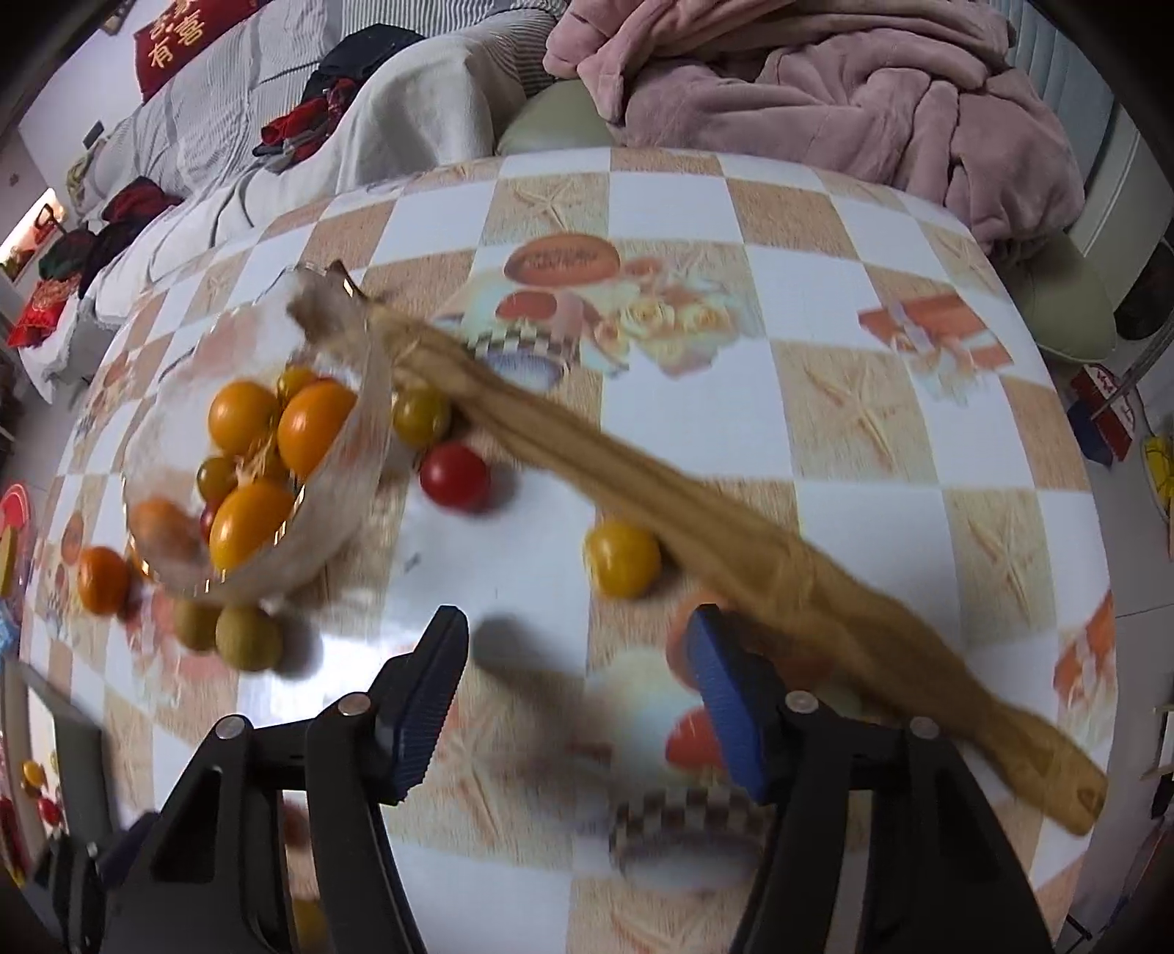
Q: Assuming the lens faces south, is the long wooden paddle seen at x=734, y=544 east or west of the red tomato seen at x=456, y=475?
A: west
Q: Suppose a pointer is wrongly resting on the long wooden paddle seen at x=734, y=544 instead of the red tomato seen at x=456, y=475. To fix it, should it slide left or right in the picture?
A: left
